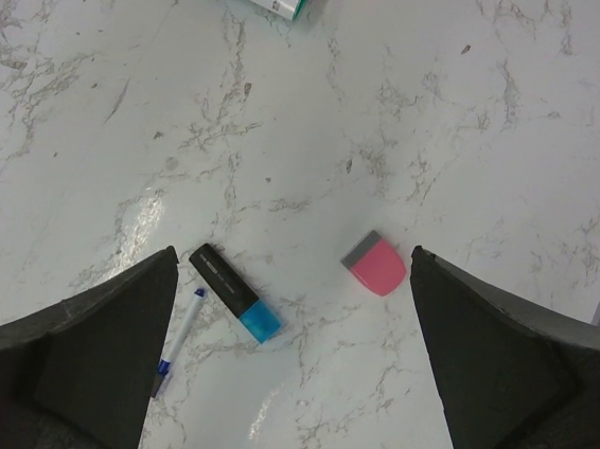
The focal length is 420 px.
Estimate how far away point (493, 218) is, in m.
0.407
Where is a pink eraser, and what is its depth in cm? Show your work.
Pixel: (374, 262)
Endpoints: (356, 244), (397, 285)
Size in pixels = √((397 - 356)² + (285 - 244)²) = 58 px
Physical size ≈ 5.2 cm
Depth = focal length × physical size / size in pixels = 420 × 5.2 / 58 = 37.7 cm
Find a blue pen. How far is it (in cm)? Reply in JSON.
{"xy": [195, 306], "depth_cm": 38.8}
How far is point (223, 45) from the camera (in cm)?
42.4
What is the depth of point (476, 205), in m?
0.409
